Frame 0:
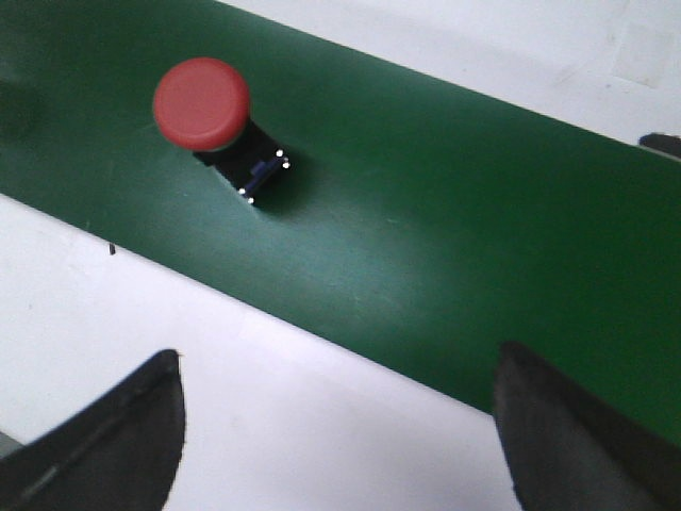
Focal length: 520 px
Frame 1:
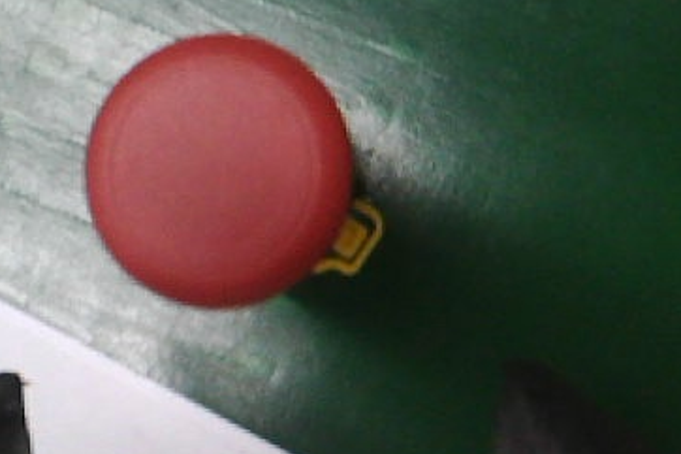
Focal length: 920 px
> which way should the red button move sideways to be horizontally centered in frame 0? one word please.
Right.
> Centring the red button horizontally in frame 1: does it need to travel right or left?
Right.
